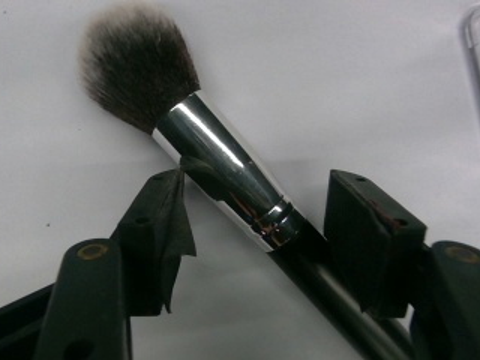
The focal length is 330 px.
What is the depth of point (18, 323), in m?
0.061
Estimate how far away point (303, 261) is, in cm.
8.6
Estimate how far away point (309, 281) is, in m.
0.087
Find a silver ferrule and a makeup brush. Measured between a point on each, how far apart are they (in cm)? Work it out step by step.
Silver ferrule: at (194, 134), depth ≈ 9.3 cm
Makeup brush: at (140, 80), depth ≈ 8.9 cm
Gap across the image ≈ 2.0 cm
Depth gap = 9.3 − 8.9 = 0.4 cm
Straight-line distance = √(gap across the image² + depth gap²) = √(2.0² + 0.4²) = 2.0 cm
